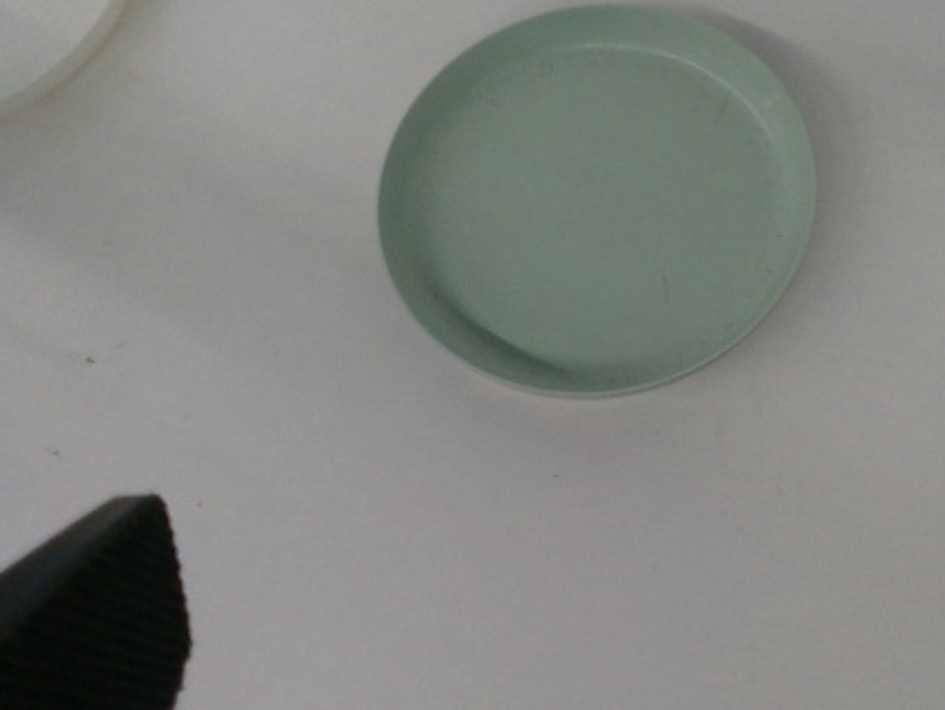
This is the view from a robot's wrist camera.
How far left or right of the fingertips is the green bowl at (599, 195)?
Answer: Right by 0.018 metres
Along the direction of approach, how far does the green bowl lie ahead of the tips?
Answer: 0.329 metres
